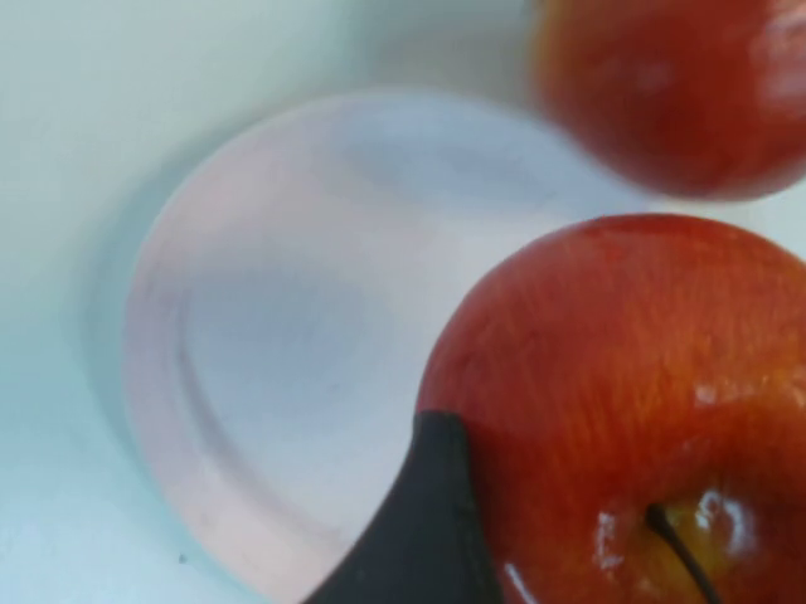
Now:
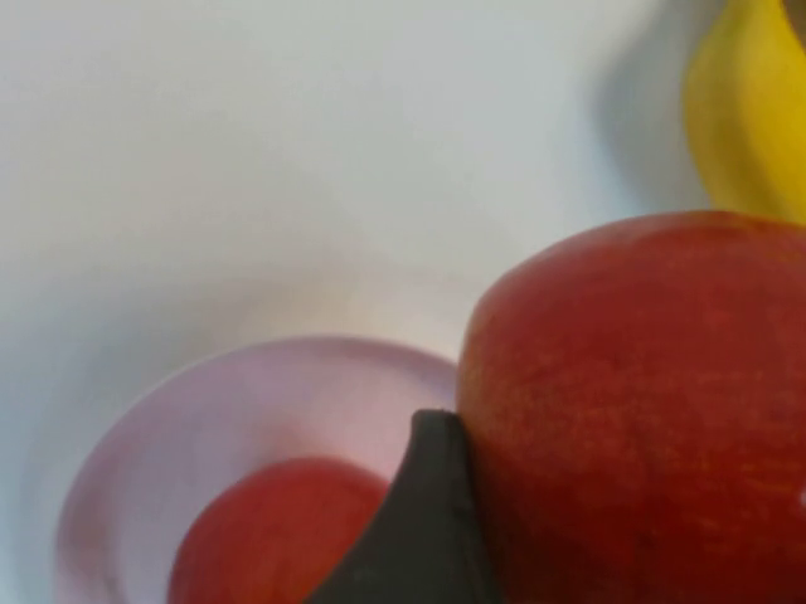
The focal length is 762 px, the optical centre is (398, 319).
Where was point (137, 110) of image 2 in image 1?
out of view
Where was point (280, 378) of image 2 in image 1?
[361, 158]
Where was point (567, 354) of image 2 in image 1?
moved
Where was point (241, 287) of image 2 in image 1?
[326, 53]
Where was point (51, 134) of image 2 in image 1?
out of view
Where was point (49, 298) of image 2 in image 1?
[126, 54]
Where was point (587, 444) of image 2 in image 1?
moved
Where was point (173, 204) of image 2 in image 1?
out of view
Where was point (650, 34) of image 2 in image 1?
out of view
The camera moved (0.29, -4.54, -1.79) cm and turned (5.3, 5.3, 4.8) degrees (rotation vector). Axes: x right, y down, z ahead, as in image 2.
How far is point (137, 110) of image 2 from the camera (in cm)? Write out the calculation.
In image 1: out of view, so can't triangulate
Depth ≈ 24.1 cm
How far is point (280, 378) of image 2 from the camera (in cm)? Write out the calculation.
In image 1: (361, 158)
Lens distortion: small
Without the rotation = (361, 158) rotated by (-5.3, -5.3, -4.8) degrees = (281, 236)
Parallax in y = 236 - 378 = -142 px
Pixels from centre = 236 - 319 = -83 px
Depth = (focal length × move down - pixels from centre × move ahead) / parallax = (762 × (-4.54) - (-83) × (-1.79)) / (-142) = (-3459.48 - 148.57) / (-142) = -3608.05 / (-142) = 25.4 cm
